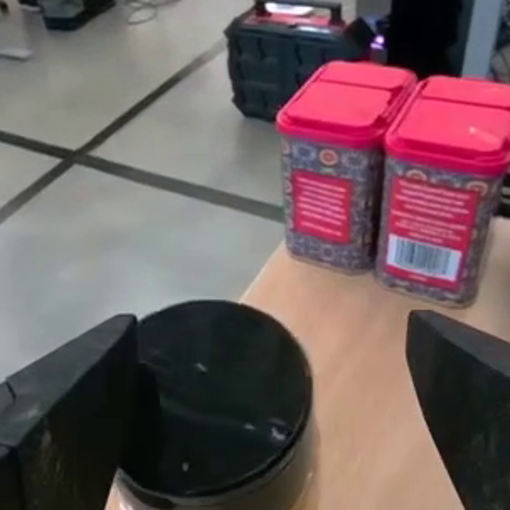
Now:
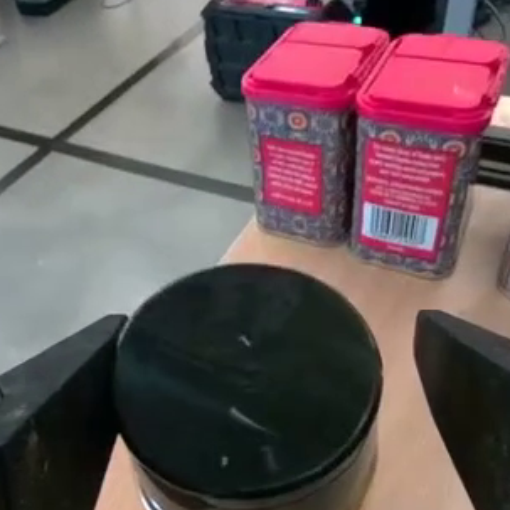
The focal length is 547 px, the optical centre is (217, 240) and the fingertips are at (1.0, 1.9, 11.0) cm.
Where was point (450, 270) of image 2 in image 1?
[471, 300]
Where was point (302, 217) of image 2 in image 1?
[330, 246]
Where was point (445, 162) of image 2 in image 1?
[468, 200]
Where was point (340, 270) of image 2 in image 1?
[365, 297]
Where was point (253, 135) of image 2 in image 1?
[285, 167]
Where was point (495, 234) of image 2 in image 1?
out of view
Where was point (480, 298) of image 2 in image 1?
[500, 327]
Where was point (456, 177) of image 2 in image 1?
[479, 214]
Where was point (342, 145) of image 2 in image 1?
[370, 181]
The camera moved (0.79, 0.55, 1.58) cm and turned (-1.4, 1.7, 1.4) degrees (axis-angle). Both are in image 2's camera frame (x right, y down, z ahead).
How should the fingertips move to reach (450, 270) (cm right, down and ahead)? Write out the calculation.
Match in image 1: (471, 300)
Lens distortion: small
Without the rotation = (471, 300) rotated by (1.4, -1.7, -1.4) degrees = (452, 280)
Parallax in y = 280 - 270 = 10 px
Pixels from centre = 280 - 240 = 40 px
Depth = (focal length * move down - pixels from centre * move ahead) / parallax = (547 * 0.55 - 40 * 1.58) / 10 = (300.85 - 63.2) / 10 = 237.65 / 10 = 23.8 cm
Right of the camera = (x - centre x) * depth / focal length = (450 - 217) * 23.8 / 547 = 10.1 cm
Down from the camera = (y - centre y) * depth / focal length = (270 - 240) * 23.8 / 547 = 1.3 cm
From the fingertips = (right, down, depth) - fingertips = (10.1, 1.3, 23.8) - (1.0, 1.9, 11.0) = (9.1, -0.6, 12.8) cm
Between the fingers? no
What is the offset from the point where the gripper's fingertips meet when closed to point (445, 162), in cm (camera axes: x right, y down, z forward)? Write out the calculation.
Match in image 1: (468, 200)
Lens distortion: small
Without the rotation = (468, 200) rotated by (1.4, -1.7, -1.4) degrees = (448, 181)
Parallax in y = 181 - 162 = 19 px
Pixels from centre = 181 - 240 = -59 px
Depth = (focal length * move down - pixels from centre * move ahead) / parallax = (547 * 0.55 - (-59) * 1.58) / 19 = (300.85 - (-93.22)) / 19 = 394.07 / 19 = 20.7 cm
Right of the camera = (x - centre x) * depth / focal length = (445 - 217) * 20.7 / 547 = 8.6 cm
Down from the camera = (y - centre y) * depth / focal length = (162 - 240) * 20.7 / 547 = -3.0 cm
From the fingertips = (right, down, depth) - fingertips = (8.6, -3.0, 20.7) - (1.0, 1.9, 11.0) = (7.6, -4.9, 9.7) cm
Between the fingers? no
